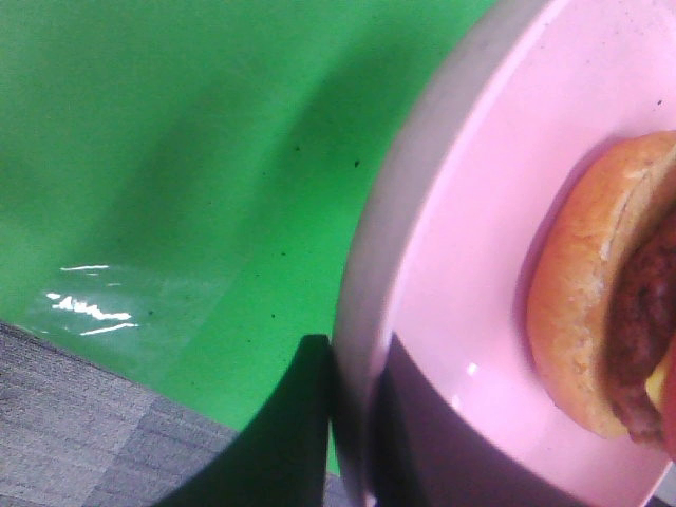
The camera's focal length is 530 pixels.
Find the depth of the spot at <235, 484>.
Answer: It's roughly 6.2cm from the lens.
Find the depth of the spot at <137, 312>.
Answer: It's roughly 20.5cm from the lens.
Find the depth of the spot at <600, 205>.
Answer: It's roughly 15.6cm from the lens.
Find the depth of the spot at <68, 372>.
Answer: It's roughly 20.0cm from the lens.
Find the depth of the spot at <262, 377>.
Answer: It's roughly 24.5cm from the lens.
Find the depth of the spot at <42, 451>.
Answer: It's roughly 20.4cm from the lens.
